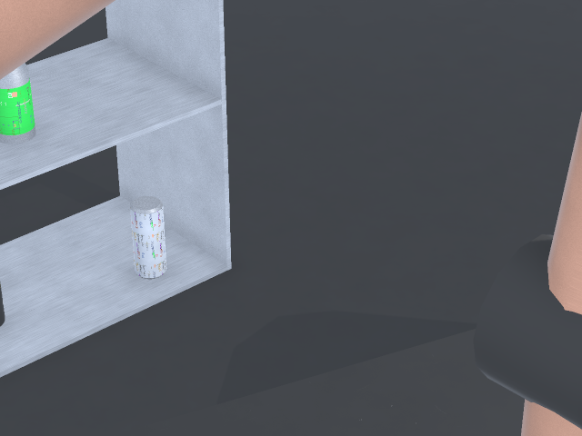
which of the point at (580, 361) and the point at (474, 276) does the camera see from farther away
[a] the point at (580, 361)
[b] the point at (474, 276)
[b]
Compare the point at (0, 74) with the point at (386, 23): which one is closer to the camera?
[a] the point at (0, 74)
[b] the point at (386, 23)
[a]
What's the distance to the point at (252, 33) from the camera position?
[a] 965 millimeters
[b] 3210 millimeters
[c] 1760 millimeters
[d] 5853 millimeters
[b]
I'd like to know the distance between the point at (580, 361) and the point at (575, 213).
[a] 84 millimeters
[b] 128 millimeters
[a]
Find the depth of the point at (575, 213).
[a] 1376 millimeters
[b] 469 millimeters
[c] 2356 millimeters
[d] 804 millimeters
[d]
